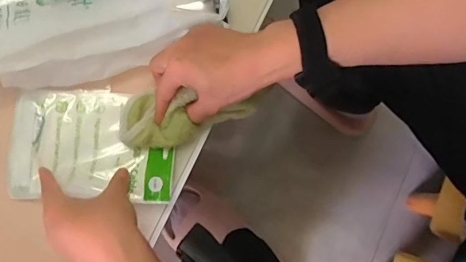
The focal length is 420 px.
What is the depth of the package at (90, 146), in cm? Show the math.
Endpoints: (8, 150), (175, 150)
Real size ≈ 17.8 cm
Size in pixels = 175 - 8 = 167 px
Distance = focal length × real size / size in pixels = 420 × 17.8 / 167 = 44.8 cm
